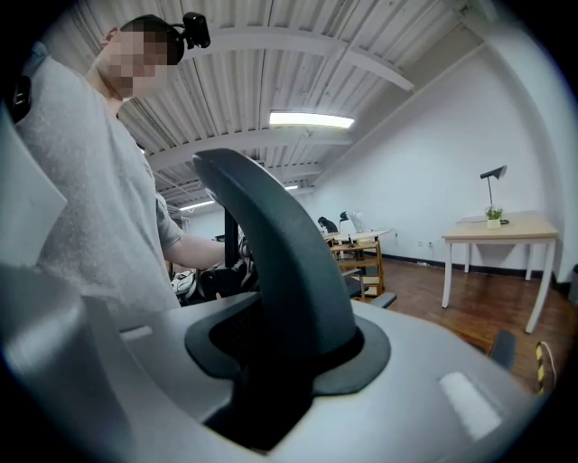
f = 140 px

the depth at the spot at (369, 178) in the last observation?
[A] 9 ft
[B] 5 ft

A

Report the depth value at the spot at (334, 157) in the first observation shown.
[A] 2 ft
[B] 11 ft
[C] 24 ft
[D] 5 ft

B

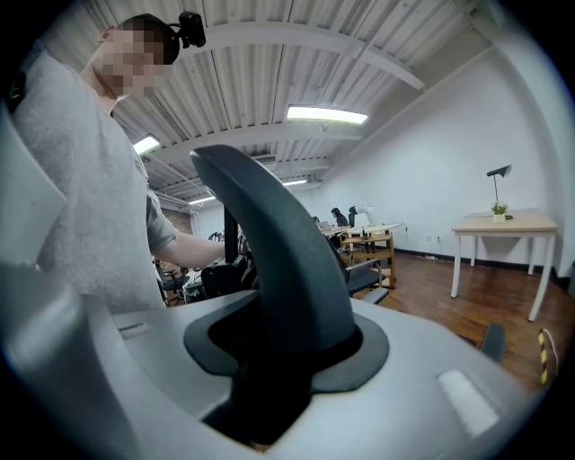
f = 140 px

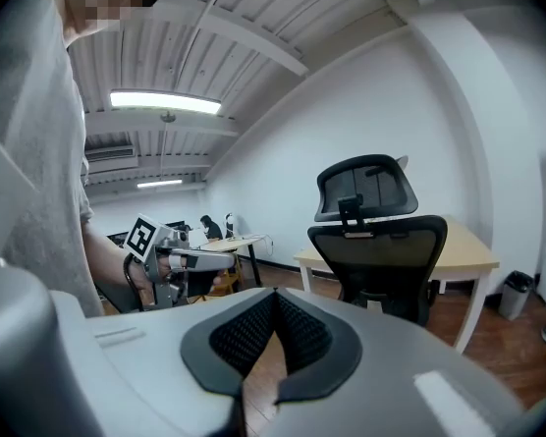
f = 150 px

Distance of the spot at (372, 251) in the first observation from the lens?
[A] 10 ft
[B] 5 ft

A

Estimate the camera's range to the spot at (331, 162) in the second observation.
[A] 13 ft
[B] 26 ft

A

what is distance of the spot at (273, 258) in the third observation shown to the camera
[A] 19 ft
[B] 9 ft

B

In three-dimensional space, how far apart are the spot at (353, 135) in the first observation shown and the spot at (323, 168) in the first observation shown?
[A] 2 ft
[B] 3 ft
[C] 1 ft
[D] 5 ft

D

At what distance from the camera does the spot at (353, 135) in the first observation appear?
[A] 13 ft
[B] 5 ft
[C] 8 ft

C

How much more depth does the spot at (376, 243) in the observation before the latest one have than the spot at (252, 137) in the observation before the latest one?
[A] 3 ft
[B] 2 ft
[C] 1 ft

A

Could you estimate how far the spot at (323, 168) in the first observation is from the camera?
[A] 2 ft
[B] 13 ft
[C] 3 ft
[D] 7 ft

B

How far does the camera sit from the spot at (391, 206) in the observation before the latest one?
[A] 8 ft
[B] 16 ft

A

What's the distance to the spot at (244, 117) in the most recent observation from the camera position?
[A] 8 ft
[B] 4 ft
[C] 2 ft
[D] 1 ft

A

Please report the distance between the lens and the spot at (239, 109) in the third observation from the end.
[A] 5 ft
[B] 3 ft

A

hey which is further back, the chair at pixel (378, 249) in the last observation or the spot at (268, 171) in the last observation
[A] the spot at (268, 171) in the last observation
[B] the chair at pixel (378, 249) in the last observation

A

